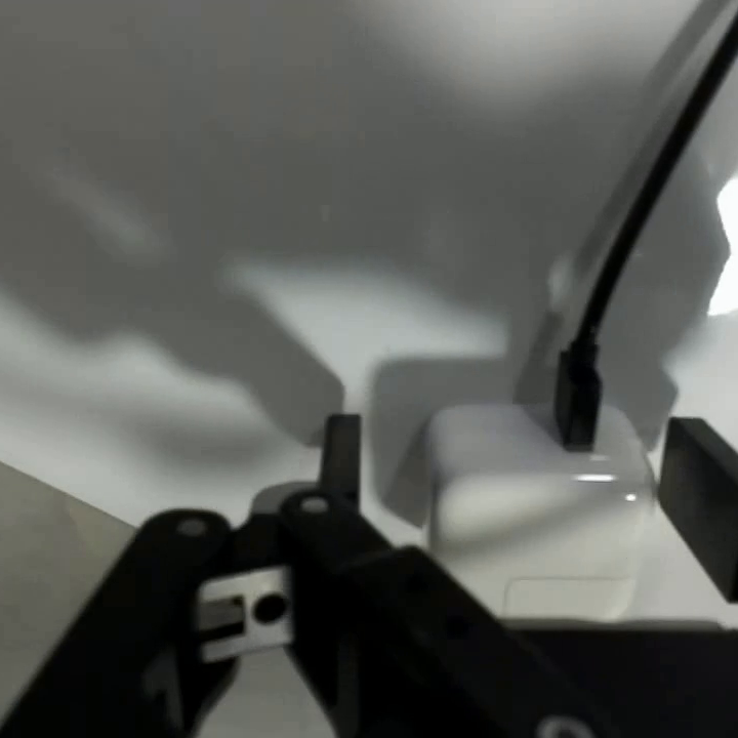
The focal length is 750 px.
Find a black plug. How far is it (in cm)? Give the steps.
Location: (579, 387)
Endpoints: (578, 343), (578, 450)
Span in the image = 450 − 343 = 107 px
Physical span ≈ 2.2 cm
Distance from the camera = focal length × physical span ÷ span in the image = 750 × 2.2 ÷ 107 = 15.4 cm
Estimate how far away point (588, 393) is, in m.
0.150
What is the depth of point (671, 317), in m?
0.159
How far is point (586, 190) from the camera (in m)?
0.145
